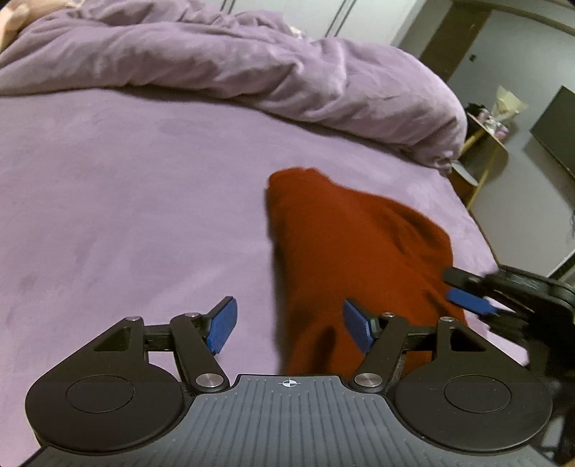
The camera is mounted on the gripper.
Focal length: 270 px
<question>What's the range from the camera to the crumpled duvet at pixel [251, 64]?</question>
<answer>It's 41.7 cm away.</answer>
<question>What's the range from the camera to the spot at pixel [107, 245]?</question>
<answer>It's 20.5 cm away.</answer>
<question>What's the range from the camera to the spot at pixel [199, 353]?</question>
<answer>It's 7.2 cm away.</answer>
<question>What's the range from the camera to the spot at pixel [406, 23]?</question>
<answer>It's 139.0 cm away.</answer>
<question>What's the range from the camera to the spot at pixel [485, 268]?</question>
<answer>It's 42.9 cm away.</answer>
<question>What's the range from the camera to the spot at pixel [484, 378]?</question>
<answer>It's 5.0 cm away.</answer>
